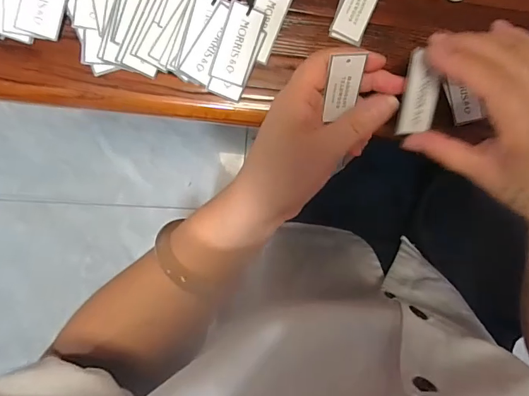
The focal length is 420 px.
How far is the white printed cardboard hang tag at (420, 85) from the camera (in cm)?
27.7
